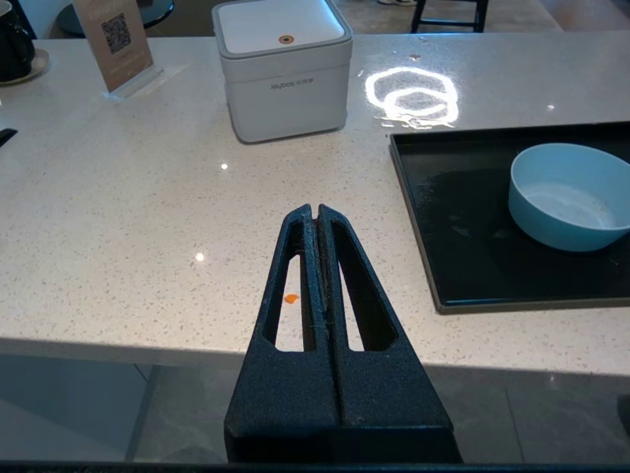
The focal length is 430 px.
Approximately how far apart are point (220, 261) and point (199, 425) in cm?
84.8

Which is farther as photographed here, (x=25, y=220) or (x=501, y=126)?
(x=501, y=126)

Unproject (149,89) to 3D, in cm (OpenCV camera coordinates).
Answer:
(-24.9, -22.1, 62.0)

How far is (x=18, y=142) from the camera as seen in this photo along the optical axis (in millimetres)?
531

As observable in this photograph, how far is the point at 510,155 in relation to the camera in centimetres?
52.2

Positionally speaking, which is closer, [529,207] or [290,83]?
[529,207]

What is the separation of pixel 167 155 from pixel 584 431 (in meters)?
1.197

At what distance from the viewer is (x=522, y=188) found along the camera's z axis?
47.5 centimetres

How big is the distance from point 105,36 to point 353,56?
37.4 cm

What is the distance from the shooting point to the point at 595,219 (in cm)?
44.6

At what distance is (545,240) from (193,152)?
1.301 feet

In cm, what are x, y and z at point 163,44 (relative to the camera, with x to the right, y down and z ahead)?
(-26.4, -33.3, 71.9)

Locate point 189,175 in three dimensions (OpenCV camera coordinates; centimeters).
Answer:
(-14.9, -7.2, 49.3)

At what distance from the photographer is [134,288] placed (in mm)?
387

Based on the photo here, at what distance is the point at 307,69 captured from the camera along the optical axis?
1.547ft

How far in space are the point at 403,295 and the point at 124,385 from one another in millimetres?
793

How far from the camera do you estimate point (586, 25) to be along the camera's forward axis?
260.5 centimetres

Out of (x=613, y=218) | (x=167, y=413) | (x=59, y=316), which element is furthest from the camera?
(x=167, y=413)

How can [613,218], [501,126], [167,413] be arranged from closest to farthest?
[613,218] → [501,126] → [167,413]

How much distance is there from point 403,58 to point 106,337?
1.962ft

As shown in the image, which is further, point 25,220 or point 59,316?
point 25,220

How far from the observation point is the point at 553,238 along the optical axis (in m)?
0.409

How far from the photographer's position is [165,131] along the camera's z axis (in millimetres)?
550
